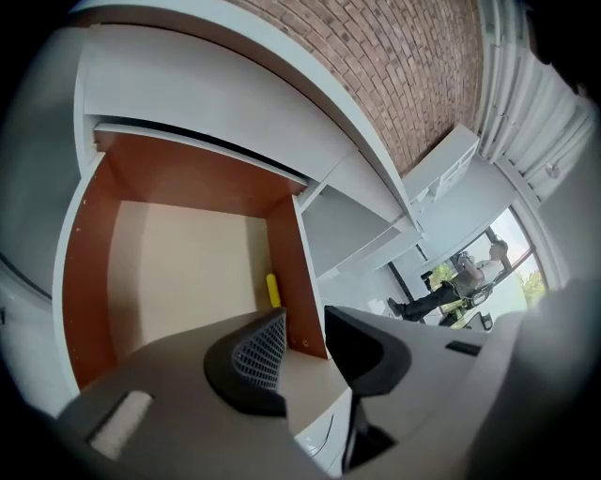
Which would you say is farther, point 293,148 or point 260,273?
point 260,273

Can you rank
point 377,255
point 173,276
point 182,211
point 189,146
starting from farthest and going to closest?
point 377,255 > point 182,211 > point 173,276 > point 189,146

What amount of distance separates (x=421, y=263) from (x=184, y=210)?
2933 mm

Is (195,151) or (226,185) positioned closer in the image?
(195,151)

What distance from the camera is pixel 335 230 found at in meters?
0.792

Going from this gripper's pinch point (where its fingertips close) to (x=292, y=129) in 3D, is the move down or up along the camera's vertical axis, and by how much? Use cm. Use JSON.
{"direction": "up", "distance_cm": 16.9}

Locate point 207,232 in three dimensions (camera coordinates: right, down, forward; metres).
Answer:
(-0.162, -0.008, 0.216)

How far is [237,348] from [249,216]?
0.883 ft

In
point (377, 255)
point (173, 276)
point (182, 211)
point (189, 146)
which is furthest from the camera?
point (377, 255)

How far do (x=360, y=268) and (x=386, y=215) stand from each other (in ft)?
4.046

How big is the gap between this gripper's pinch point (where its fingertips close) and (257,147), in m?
0.165

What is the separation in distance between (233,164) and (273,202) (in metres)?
0.112

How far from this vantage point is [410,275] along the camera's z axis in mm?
2124

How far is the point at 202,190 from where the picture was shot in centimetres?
18.1

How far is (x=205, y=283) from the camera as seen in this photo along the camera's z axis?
7.33 inches

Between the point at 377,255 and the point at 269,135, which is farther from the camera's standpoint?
the point at 377,255

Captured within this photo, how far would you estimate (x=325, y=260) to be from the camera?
835mm

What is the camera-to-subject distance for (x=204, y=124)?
0.093 metres

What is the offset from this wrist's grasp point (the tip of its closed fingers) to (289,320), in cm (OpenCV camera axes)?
(-3.0, 9.3, 12.0)

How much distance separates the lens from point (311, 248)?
923 millimetres

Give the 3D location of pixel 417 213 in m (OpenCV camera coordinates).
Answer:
(1.732, -0.373, 1.783)

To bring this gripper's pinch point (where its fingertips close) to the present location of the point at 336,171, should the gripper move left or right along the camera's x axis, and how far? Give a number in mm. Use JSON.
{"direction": "right", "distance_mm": 47}

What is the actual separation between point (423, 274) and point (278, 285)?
2840 millimetres

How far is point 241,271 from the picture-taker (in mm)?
234

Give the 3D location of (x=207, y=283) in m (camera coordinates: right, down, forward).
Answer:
(-0.146, 0.070, 0.188)

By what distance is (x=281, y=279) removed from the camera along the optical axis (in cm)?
25.4

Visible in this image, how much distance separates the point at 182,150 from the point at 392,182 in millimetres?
279
